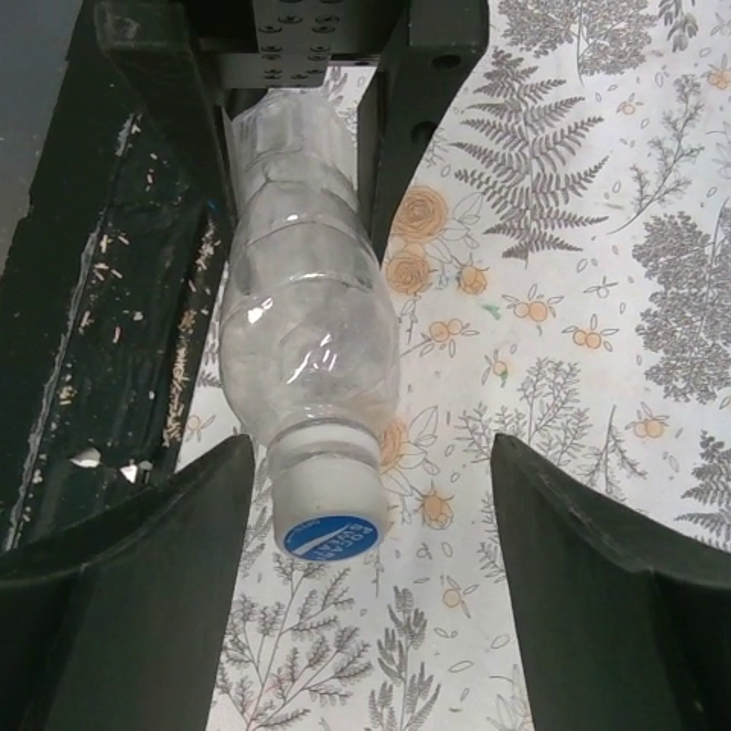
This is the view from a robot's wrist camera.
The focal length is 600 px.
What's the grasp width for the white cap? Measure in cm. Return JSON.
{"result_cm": 2.9}
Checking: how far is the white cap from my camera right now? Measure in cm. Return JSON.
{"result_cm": 14.6}
